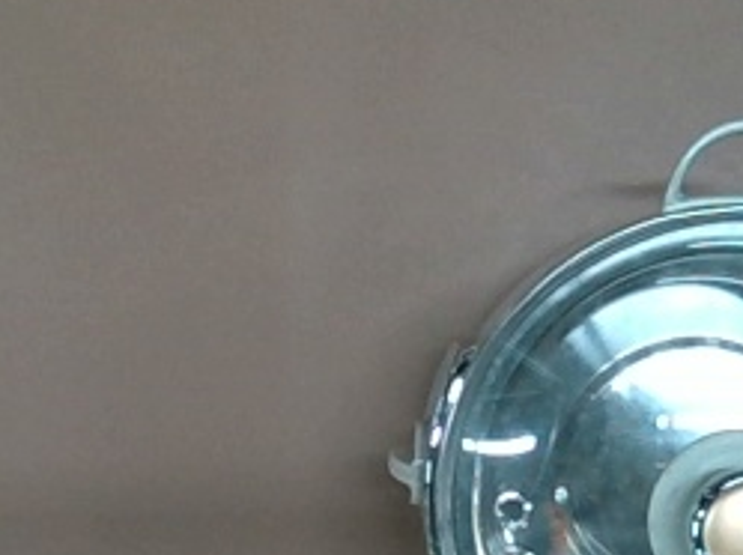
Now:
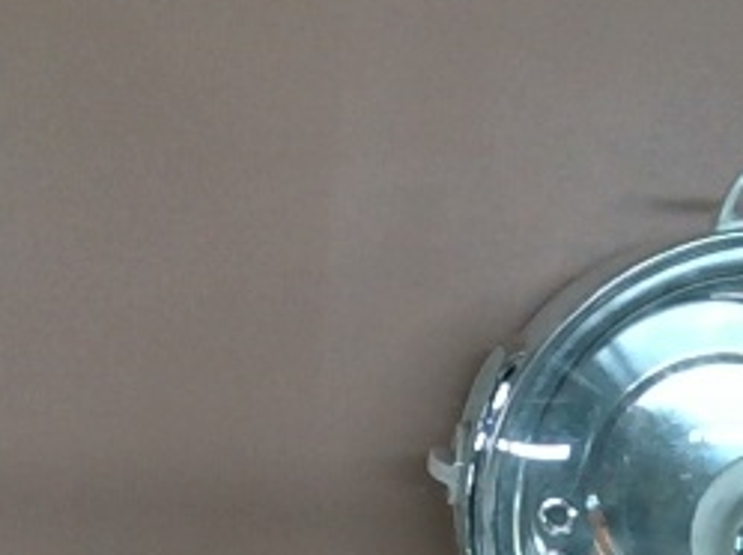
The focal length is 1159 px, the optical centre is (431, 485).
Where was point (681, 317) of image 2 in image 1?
[648, 303]
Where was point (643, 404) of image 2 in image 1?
[608, 392]
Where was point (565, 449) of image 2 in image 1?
[526, 441]
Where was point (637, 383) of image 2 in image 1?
[600, 372]
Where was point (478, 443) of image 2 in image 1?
[434, 440]
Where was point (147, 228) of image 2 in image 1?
[104, 242]
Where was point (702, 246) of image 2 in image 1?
[648, 228]
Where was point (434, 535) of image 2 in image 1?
[405, 535]
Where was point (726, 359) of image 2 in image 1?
[684, 343]
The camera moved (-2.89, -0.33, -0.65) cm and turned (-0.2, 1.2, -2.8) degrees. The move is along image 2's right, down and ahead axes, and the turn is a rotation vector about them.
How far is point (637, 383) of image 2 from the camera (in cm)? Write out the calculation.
In image 1: (600, 372)
Lens distortion: small
With the camera's turn undone = (600, 372) rotated by (0.2, -1.2, 2.8) degrees = (581, 376)
Shift in x = 581 - 637 = -56 px
Pixels from centre = 581 - 431 = 150 px
Depth = (focal length · move right - pixels from centre · move ahead) / shift = (1159 · (-2.89) - 150 · (-0.65)) / (-56) = (-3349.51 - (-97.5)) / (-56) = -3252.01 / (-56) = 58.1 cm
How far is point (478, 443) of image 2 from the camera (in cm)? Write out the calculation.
In image 1: (434, 440)
Lens distortion: small
With the camera's turn undone = (434, 440) rotated by (0.2, -1.2, 2.8) degrees = (412, 436)
Shift in x = 412 - 478 = -66 px
Pixels from centre = 412 - 431 = -19 px
Depth = (focal length · move right - pixels from centre · move ahead) / shift = (1159 · (-2.89) - (-19) · (-0.65)) / (-66) = (-3349.51 - 12.35) / (-66) = -3361.86 / (-66) = 50.9 cm
